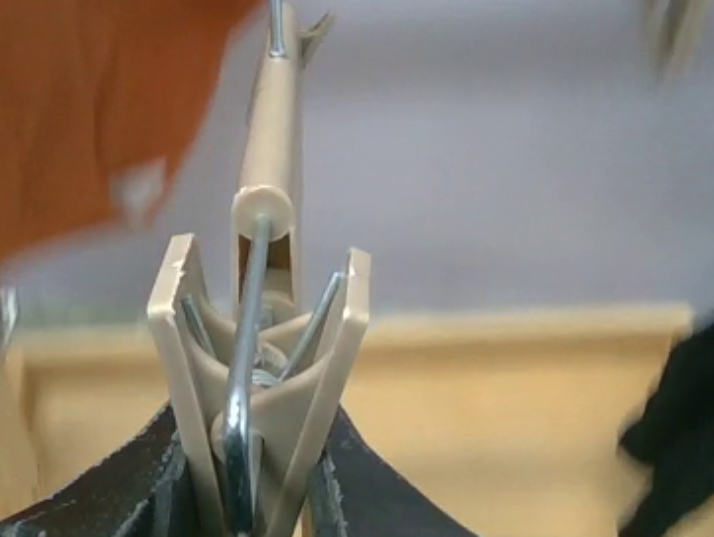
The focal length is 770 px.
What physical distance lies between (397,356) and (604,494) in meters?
0.192

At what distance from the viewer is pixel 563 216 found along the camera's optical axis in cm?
64.1

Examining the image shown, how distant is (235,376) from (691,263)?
655 millimetres

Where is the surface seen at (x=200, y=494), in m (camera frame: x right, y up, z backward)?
(-0.021, -0.030, -0.100)

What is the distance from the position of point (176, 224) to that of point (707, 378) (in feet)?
1.311

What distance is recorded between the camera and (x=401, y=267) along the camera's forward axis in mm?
674

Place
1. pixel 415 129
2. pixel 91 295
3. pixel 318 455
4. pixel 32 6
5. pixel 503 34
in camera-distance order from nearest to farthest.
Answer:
1. pixel 318 455
2. pixel 32 6
3. pixel 503 34
4. pixel 415 129
5. pixel 91 295

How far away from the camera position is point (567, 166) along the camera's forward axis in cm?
60.8

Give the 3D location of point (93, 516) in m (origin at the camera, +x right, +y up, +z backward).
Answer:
(-0.027, -0.026, -0.078)

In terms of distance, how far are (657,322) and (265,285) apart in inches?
24.25

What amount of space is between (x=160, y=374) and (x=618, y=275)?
40.1 cm

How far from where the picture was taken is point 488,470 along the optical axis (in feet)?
1.980

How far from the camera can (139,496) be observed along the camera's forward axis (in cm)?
8.4

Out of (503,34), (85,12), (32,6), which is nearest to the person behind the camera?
(32,6)

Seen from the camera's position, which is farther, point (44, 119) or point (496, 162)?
point (496, 162)

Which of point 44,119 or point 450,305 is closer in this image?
point 44,119

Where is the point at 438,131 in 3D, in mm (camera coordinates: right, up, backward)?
(59, 100, -580)

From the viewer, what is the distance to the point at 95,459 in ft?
1.865

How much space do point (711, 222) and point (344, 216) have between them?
30.0 cm

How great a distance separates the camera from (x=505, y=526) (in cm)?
57.4

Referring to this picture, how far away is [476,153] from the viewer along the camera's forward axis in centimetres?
59.5

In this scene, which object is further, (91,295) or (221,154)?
(91,295)

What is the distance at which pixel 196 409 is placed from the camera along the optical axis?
10.2 cm
